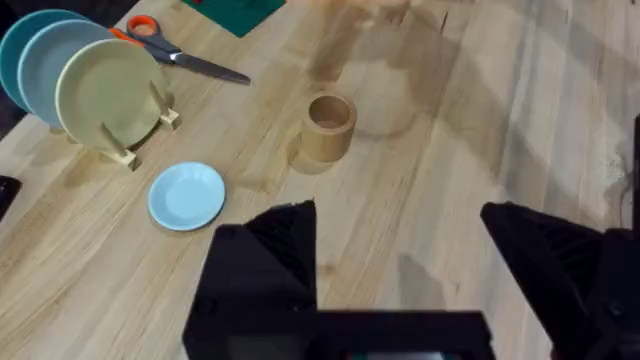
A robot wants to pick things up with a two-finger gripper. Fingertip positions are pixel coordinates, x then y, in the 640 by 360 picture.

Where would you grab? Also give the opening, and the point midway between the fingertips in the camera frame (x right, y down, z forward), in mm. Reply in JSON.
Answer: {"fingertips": [[293, 124], [361, 134]], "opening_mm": 78, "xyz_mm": [11, -61, 411]}

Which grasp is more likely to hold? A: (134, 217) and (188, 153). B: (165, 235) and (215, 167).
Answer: B

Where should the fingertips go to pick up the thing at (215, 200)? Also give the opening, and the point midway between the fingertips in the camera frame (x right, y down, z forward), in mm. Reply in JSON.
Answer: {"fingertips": [[149, 220], [226, 176]], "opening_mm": 90, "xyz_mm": [-137, 15, 391]}

